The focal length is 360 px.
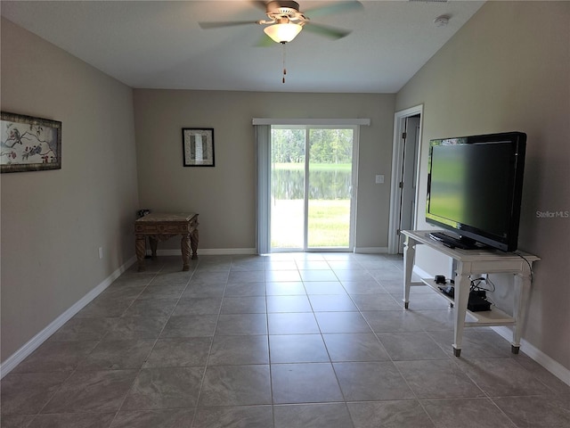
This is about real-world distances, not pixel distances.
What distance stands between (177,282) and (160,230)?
2.37ft

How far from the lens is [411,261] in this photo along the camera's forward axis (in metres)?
3.41

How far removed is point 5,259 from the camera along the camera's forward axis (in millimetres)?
2408

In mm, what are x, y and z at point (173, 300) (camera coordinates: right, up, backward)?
(-1126, -866, -3639)

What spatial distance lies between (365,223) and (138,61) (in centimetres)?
363

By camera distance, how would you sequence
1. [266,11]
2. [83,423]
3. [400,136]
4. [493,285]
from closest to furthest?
[83,423], [266,11], [493,285], [400,136]

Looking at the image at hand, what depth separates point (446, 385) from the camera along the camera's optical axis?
229 cm

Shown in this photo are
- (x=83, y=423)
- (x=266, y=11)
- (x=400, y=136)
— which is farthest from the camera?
(x=400, y=136)

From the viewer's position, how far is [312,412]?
80.7 inches

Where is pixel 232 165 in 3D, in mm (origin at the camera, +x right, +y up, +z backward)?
(-738, 687, -5113)

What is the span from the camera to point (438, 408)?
2.08 m

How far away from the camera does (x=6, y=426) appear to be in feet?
6.32

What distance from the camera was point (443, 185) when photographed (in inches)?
126

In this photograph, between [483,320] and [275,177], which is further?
[275,177]

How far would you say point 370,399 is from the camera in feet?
7.10

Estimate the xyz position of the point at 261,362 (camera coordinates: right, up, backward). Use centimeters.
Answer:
(-17, -104, -254)

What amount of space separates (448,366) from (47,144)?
3.43 meters

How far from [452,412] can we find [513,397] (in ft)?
1.46

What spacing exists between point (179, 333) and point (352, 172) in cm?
342

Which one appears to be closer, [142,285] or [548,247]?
[548,247]

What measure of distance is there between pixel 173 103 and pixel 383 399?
14.2ft

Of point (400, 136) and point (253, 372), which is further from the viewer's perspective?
point (400, 136)

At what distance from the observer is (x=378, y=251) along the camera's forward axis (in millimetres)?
5492
